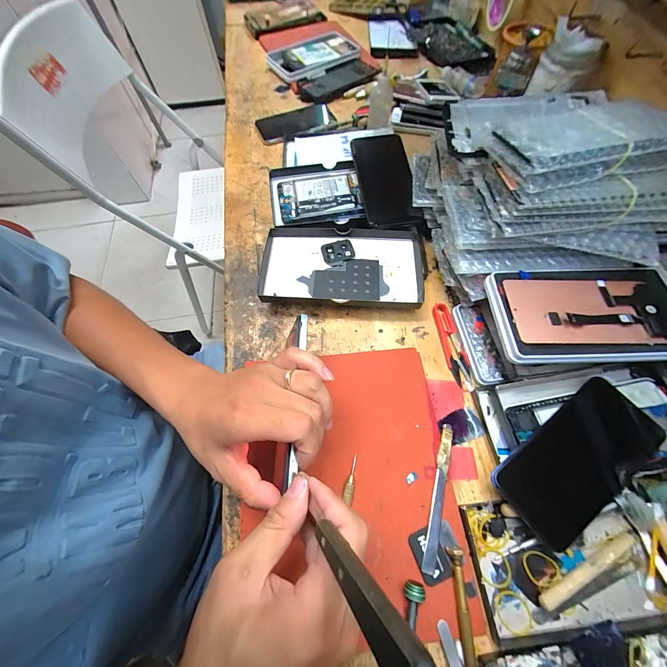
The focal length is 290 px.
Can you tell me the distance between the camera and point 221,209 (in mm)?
825

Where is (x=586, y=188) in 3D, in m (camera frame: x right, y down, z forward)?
(0.217, -0.125, 0.250)

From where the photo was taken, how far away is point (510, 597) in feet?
0.81

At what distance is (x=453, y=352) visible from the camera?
342 millimetres

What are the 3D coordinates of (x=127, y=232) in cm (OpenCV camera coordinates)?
(-92.6, -45.2, 130.7)

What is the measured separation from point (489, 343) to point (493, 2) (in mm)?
676

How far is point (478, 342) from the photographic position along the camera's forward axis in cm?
33.1

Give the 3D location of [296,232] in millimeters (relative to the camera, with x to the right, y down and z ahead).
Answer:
(-50, -135, 390)

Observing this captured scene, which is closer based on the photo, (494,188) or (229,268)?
(494,188)

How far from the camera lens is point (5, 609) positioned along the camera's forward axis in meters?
0.16

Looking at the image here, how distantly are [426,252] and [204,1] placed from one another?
1.85 meters

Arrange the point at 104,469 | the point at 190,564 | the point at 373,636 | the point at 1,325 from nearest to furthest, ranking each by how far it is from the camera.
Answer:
1. the point at 373,636
2. the point at 1,325
3. the point at 104,469
4. the point at 190,564

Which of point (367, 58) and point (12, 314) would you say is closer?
point (12, 314)

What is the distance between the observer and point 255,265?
401 millimetres

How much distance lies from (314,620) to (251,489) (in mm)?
101

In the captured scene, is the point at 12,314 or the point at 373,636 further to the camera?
the point at 12,314

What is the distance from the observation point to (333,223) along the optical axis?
1.285 ft

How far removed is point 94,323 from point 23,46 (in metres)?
0.55

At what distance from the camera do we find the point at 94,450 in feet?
0.83

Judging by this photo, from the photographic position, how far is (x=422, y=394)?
0.32m

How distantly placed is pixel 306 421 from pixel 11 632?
0.20m

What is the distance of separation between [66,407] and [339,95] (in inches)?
24.86

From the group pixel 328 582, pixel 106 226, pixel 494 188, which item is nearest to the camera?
pixel 328 582
